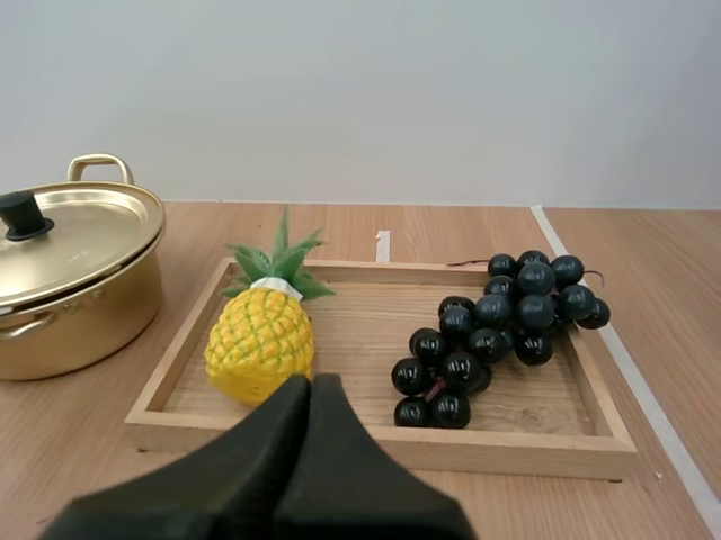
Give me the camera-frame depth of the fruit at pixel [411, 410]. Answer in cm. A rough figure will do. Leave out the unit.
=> 23
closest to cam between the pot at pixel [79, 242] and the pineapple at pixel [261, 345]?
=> pineapple
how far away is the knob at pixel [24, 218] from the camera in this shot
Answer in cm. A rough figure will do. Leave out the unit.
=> 28
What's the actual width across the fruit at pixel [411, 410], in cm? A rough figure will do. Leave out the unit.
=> 2
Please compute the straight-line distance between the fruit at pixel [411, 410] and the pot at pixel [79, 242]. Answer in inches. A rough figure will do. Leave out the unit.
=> 9
